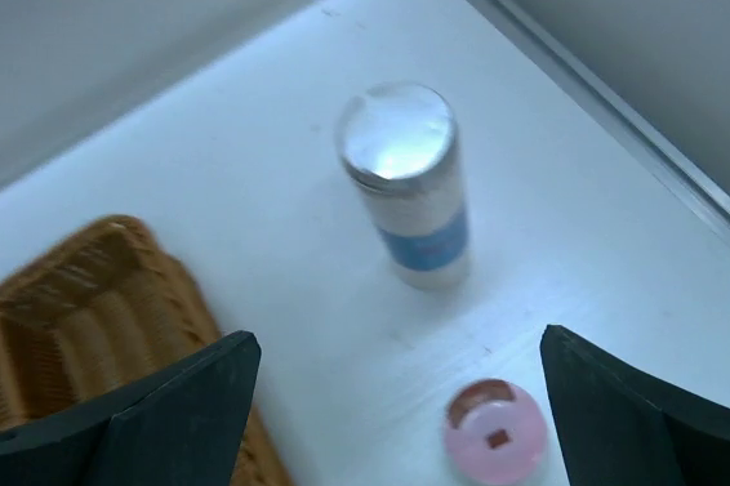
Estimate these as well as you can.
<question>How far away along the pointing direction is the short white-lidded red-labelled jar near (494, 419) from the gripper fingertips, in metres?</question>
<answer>0.015 metres.</answer>
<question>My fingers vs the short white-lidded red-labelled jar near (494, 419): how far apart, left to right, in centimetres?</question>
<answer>Right: 4.1 centimetres.</answer>
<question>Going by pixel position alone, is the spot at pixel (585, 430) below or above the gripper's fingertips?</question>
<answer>Below.</answer>
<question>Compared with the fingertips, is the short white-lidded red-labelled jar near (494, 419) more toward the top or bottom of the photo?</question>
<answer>Bottom.</answer>
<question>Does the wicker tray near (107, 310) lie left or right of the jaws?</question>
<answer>Left.</answer>
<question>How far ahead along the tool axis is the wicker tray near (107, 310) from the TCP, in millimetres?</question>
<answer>157 millimetres.</answer>
